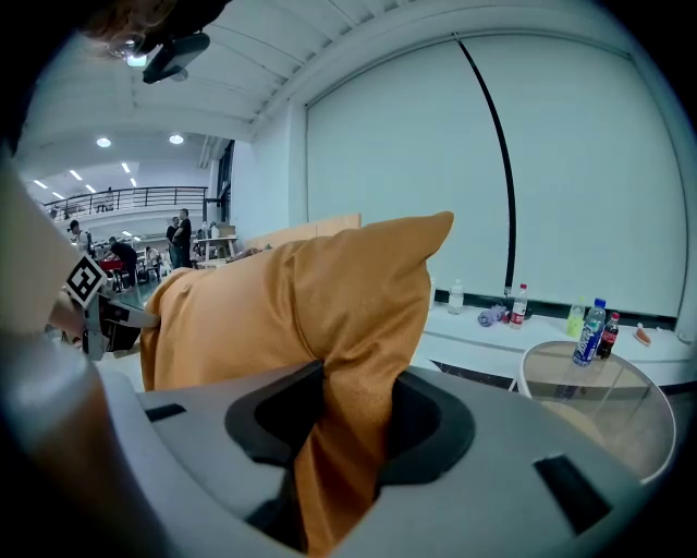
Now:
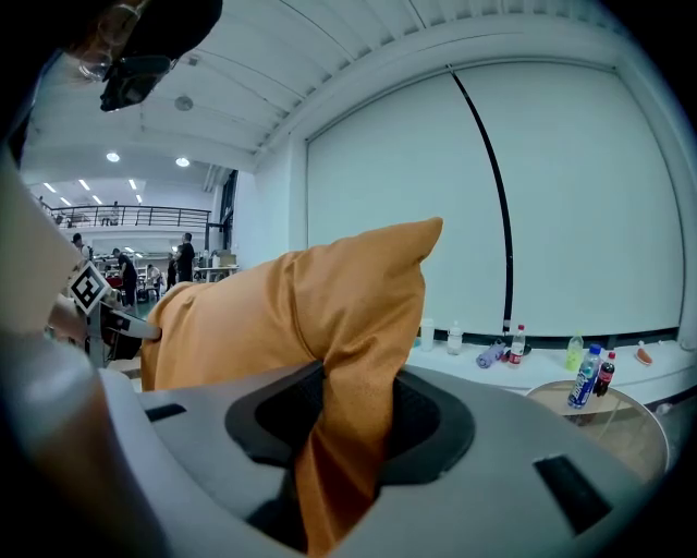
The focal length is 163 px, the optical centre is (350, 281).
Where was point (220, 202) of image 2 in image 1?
[216, 176]
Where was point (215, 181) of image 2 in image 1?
[210, 156]
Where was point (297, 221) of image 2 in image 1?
[297, 188]
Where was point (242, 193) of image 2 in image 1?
[239, 164]
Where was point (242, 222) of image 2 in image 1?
[240, 196]
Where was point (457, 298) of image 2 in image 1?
[459, 259]
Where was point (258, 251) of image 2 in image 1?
[258, 221]
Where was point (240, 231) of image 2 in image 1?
[238, 204]
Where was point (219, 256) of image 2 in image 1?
[218, 227]
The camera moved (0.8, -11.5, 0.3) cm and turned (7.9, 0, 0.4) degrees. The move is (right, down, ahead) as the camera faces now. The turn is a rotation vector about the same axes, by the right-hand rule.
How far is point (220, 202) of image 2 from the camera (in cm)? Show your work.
In image 1: (216, 176)
Lens distortion: too large to triangulate
Depth ≈ 533.0 cm
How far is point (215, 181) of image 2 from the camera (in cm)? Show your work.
In image 1: (210, 156)
Lens distortion: too large to triangulate
Depth ≈ 493.6 cm
